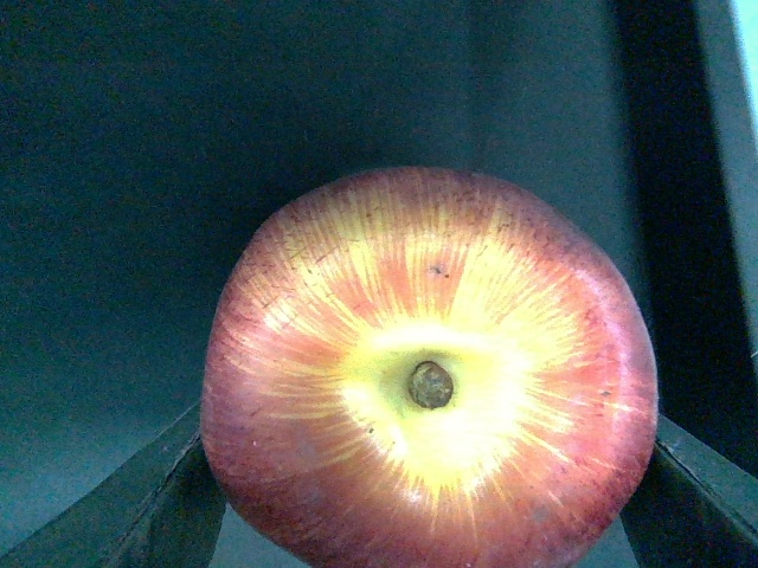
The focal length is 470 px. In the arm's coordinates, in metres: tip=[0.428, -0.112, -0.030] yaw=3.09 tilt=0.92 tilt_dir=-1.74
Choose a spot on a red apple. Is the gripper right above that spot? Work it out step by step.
Red apple: pixel (429, 376)
Where the gripper would land: (416, 395)
Gap right in the image ≈ -0.006 m (measured parallel to the ground, though from here the point appears right of the landing spot)
Gap up in the image ≈ -0.003 m
Image right, in the arm's axes = (cos(yaw), sin(yaw)) = (cos(3.09), sin(3.09)) = (-0.999, 0.052)
Image up, in the arm's axes = (-sin(yaw), cos(yaw)) = (-0.052, -0.999)
Move = gap right * image right + gap up * image up = -0.006 * (-0.999, 0.052) + (-0.003) * (-0.052, -0.999) = (0.006, 0.003) m
Goal = tip + move = (0.428, -0.112) + (0.006, 0.003) = (0.434, -0.109) m
Distance to move = sqrt(0.006^2 + 0.003^2) = 0.007 m
Lined up (within 0.02 m)? 0.007 < 0.02, so yes
